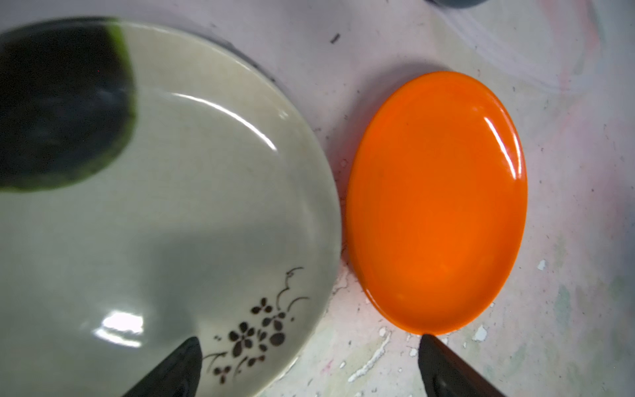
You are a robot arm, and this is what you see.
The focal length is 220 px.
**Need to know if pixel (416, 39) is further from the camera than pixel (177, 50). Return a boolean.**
True

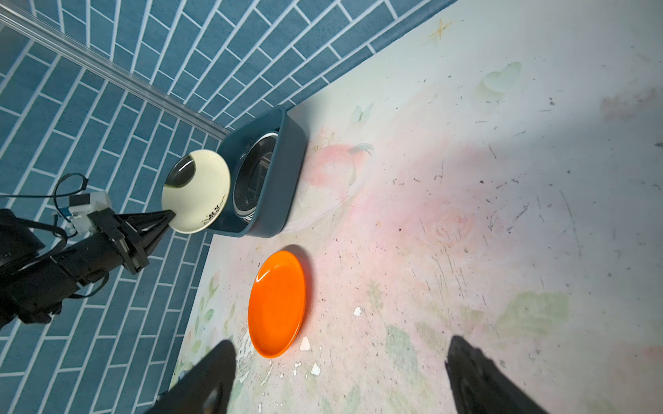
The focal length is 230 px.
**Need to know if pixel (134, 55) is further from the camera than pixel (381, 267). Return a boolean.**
True

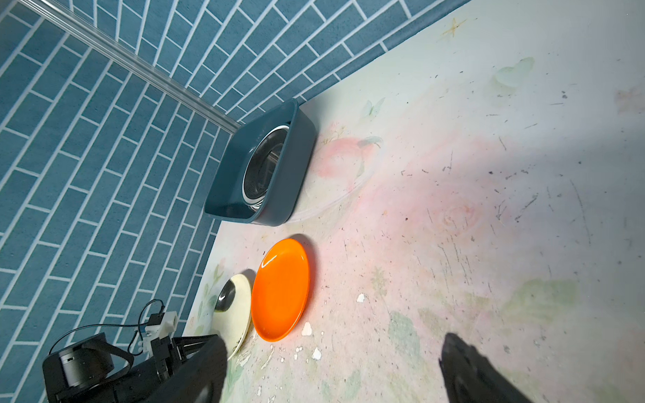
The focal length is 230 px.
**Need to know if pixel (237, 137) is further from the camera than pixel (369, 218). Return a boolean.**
True

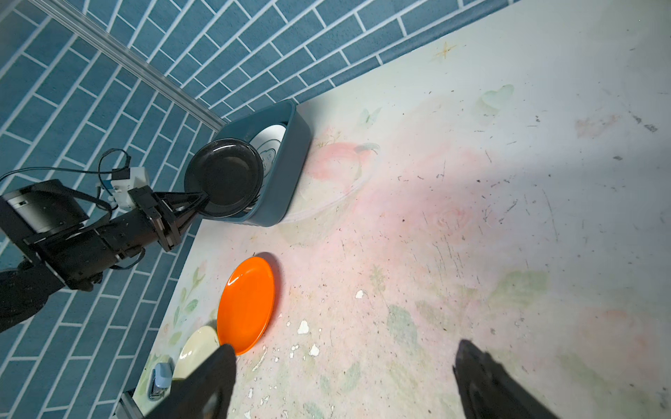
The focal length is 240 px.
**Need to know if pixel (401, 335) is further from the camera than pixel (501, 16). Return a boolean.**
False

